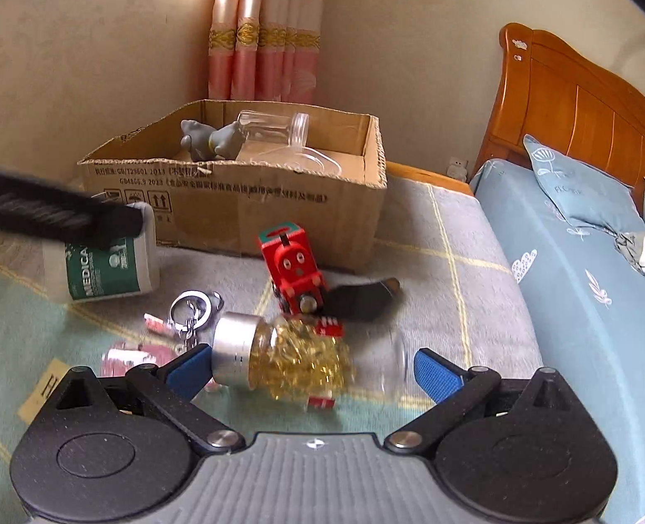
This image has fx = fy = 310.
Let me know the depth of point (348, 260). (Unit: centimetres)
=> 23.2 centimetres
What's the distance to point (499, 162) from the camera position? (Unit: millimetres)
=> 989 millimetres
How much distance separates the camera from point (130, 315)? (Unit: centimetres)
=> 18.3 centimetres
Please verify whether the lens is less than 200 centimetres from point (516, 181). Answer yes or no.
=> yes
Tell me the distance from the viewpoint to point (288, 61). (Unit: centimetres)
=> 75.1 centimetres
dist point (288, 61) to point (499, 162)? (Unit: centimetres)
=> 81.7 centimetres
